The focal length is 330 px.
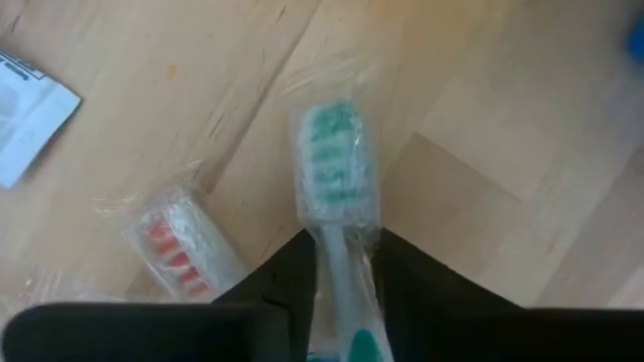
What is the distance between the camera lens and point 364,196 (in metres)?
0.10

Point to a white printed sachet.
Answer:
[24, 115]

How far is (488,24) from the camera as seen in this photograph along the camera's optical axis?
100 mm

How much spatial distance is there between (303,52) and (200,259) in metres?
0.07

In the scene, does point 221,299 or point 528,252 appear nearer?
point 221,299

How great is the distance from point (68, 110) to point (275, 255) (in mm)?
84

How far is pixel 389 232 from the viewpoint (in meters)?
0.10

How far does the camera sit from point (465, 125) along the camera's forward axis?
0.10 meters

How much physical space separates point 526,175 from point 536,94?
0.03m

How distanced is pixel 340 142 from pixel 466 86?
0.147 feet

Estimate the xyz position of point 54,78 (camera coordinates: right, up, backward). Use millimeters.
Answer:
(-84, 33, -103)

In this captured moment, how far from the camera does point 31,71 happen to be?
9.9cm

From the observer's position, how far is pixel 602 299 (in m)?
0.12

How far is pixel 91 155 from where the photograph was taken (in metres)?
0.11

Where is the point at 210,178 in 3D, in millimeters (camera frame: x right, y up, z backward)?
(-36, 2, -107)

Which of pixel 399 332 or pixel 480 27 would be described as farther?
pixel 480 27

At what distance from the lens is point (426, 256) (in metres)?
0.08
